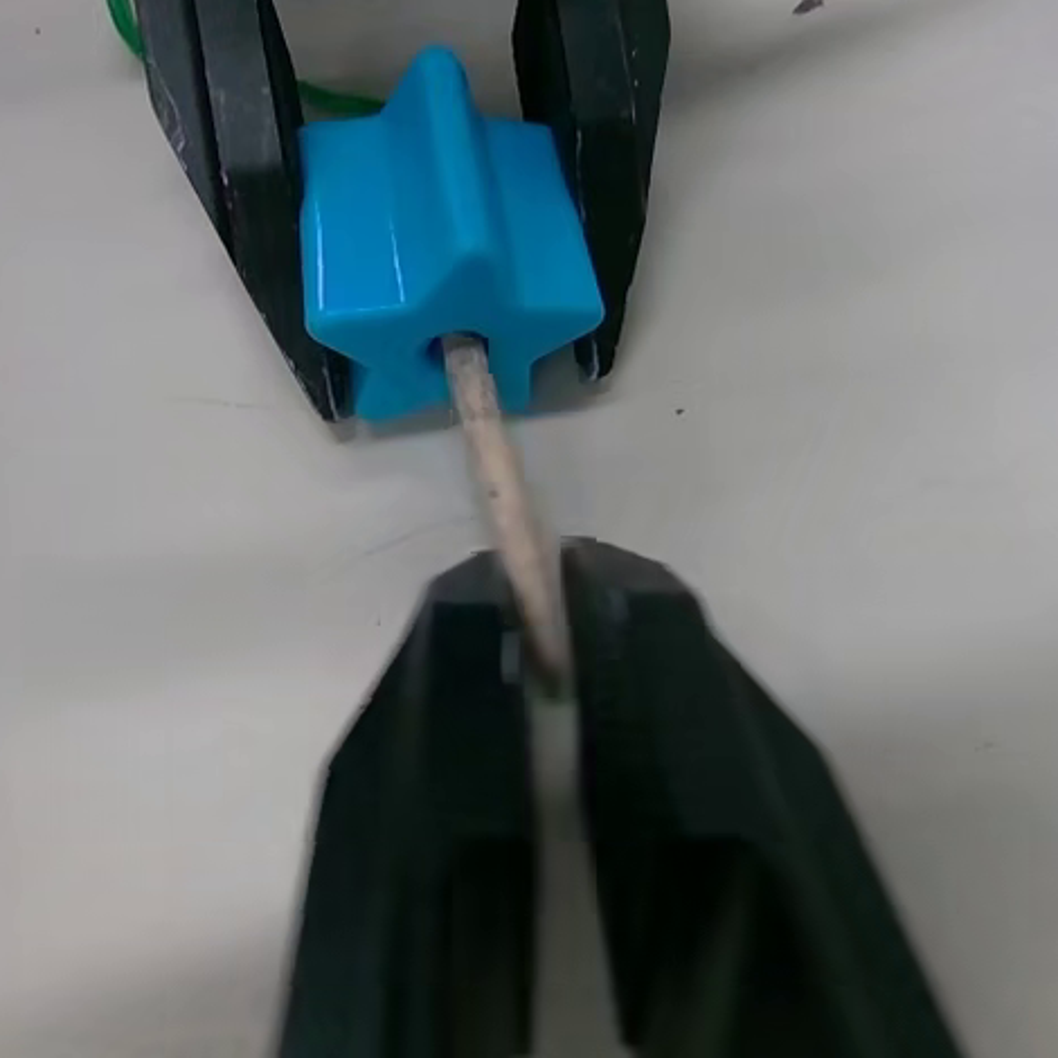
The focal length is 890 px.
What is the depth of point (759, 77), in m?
0.131
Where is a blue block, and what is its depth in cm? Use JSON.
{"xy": [440, 214], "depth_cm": 9.1}
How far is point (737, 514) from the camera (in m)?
0.104
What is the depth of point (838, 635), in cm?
9.7
